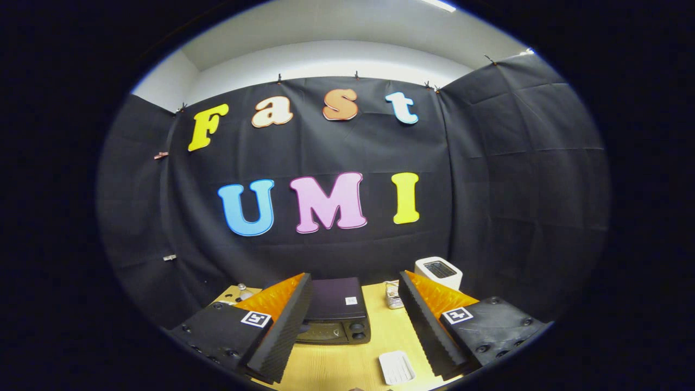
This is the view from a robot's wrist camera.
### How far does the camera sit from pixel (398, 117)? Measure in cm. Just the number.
93.4

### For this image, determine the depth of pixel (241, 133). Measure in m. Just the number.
0.769

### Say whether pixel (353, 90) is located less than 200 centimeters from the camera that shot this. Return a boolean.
True

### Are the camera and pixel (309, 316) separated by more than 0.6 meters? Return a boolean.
False

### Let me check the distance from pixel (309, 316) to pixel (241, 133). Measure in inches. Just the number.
39.3

